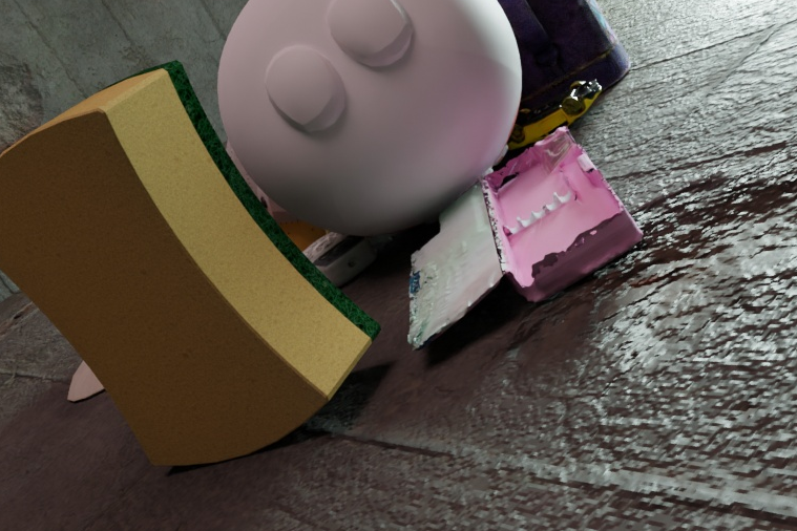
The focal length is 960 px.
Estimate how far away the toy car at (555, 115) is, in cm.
89.7
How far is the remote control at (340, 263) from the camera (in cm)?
90.7
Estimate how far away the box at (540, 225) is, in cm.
68.2
